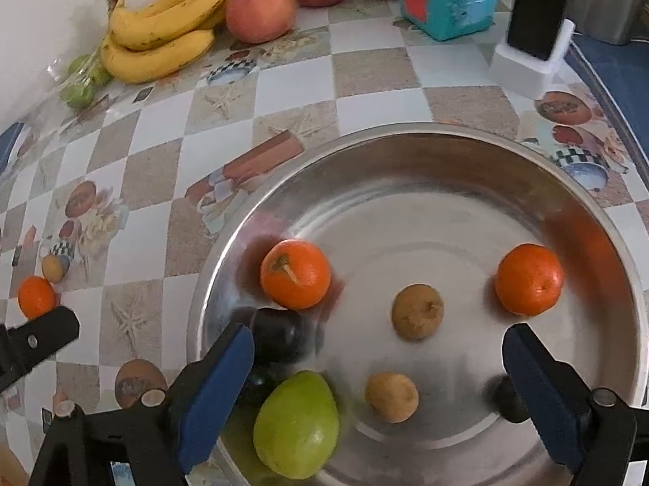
the smaller tangerine @ (294,272) camera range (centimeters):
16
the smaller tangerine @ (294,272) measured width (centimeters):
4
